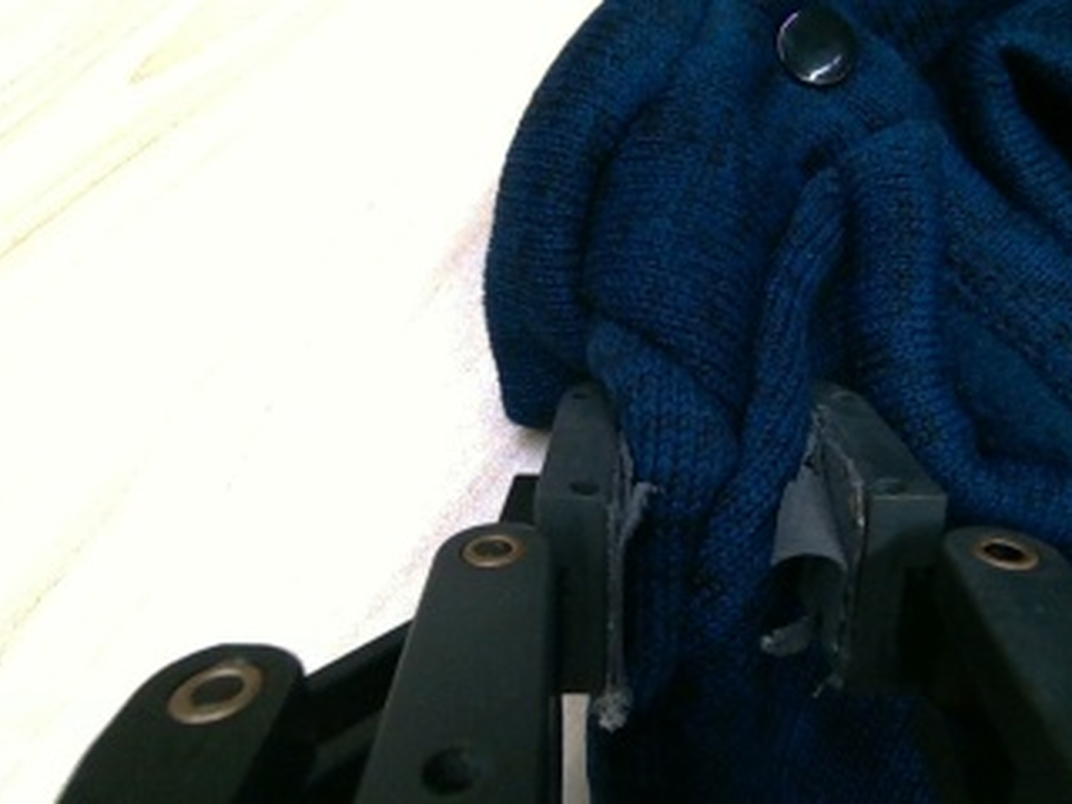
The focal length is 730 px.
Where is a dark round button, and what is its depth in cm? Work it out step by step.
Position in the image: (812, 45)
Endpoints: (778, 48), (855, 48)
Size in the image = 855 - 778 = 77 px
Actual size ~ 1.2 cm
Distance from the camera = focal length * actual size / size in the image = 730 * 1.2 / 77 = 11.4 cm
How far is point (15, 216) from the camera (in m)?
0.134
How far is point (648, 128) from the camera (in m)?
0.090
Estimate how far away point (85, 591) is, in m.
0.113
